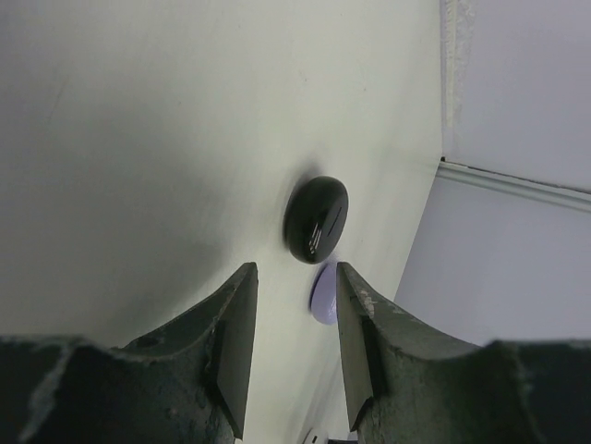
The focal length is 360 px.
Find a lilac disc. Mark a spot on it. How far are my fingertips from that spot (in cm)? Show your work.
Where the fingertips would meet: pixel (295, 268), depth ≈ 14.9 cm
Lilac disc: pixel (323, 304), depth ≈ 25.5 cm
Forward = object depth - fingertip depth = 25.5 - 14.9 = 10.6 cm
Right of the fingertips ≈ 1.8 cm
Down from the fingertips ≈ 4.0 cm
Distance = sqrt(forward^2 + right^2 + down^2) = sqrt(10.6^2 + 1.8^2 + 4.0^2) = 11.5 cm
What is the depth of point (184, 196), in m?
0.117
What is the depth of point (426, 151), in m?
0.556
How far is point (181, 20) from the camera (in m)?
0.096
